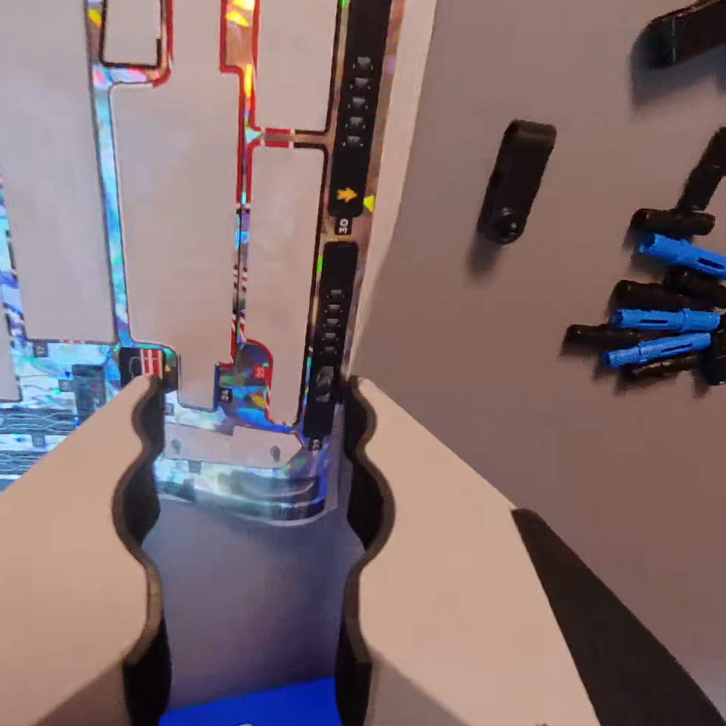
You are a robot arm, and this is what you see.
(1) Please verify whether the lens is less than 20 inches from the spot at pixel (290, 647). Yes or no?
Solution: Yes
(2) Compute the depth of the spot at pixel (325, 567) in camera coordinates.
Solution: 7.2 inches
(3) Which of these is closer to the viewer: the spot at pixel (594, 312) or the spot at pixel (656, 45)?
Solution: The spot at pixel (656, 45)
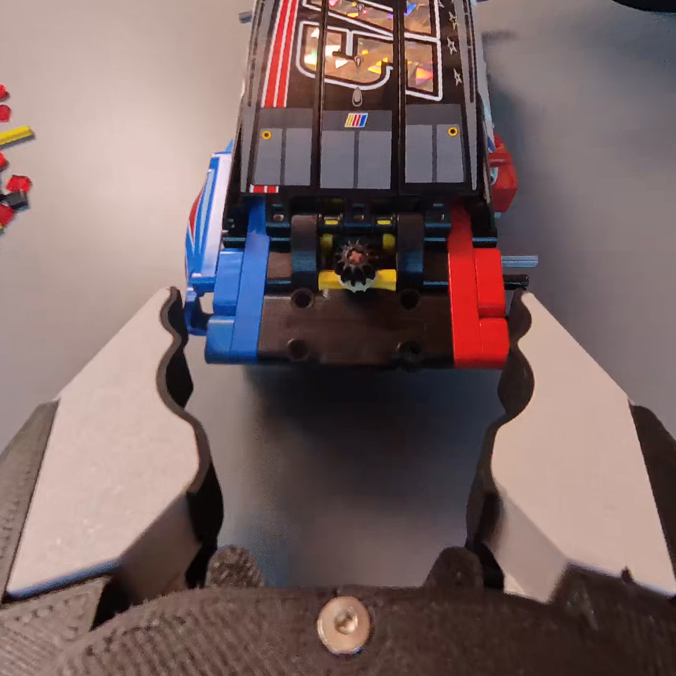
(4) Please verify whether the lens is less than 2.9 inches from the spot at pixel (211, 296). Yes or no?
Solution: No
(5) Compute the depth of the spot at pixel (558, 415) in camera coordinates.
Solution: 3.3 inches
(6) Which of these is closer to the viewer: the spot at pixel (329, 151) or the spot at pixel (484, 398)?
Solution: The spot at pixel (329, 151)
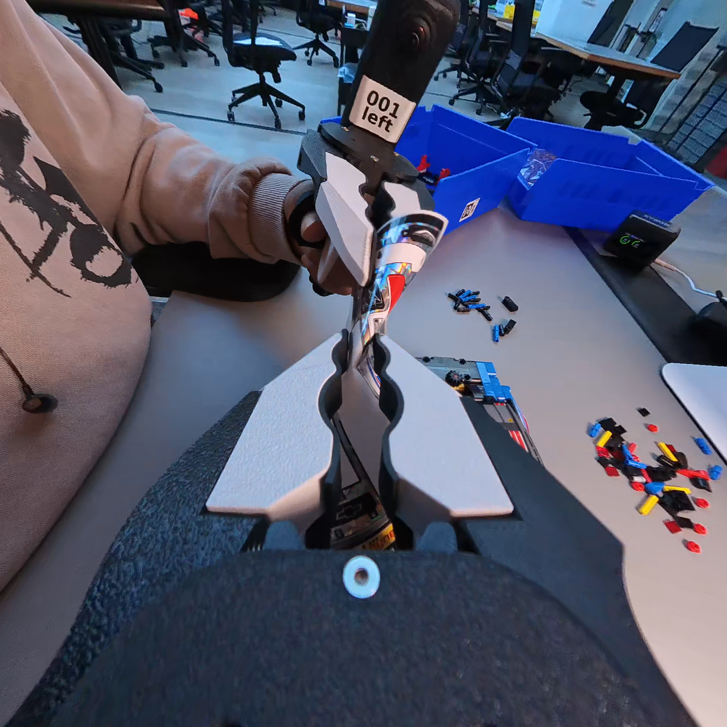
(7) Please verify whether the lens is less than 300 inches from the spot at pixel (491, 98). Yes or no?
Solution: Yes
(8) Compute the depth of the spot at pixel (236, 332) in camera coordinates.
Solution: 12.1 inches
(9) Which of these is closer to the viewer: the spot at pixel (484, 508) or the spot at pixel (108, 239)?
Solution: The spot at pixel (484, 508)
